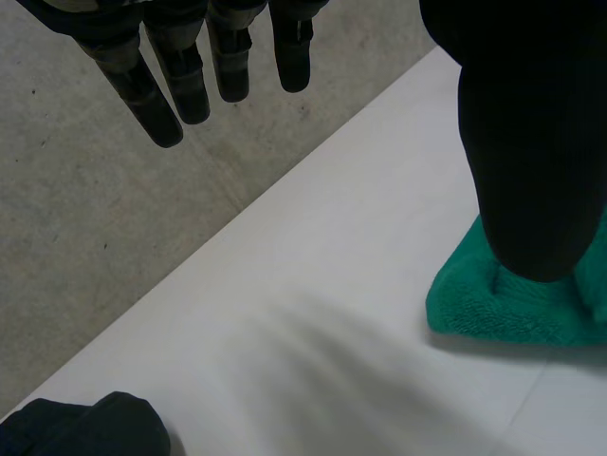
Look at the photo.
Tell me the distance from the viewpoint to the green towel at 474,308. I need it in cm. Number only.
19.8

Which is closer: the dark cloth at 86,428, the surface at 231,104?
dark cloth at 86,428

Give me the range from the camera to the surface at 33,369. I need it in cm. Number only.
53.8

